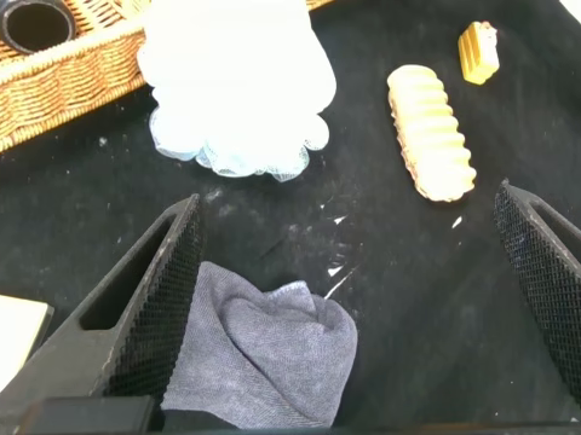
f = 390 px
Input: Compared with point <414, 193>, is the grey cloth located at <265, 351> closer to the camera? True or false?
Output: True.
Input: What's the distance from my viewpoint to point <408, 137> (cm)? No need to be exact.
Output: 37cm.
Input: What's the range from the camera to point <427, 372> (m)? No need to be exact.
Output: 0.31m.
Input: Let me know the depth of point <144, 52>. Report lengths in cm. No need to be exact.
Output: 26cm.
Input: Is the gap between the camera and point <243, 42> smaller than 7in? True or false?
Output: False.
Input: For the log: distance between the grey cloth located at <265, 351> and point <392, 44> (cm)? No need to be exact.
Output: 37cm.
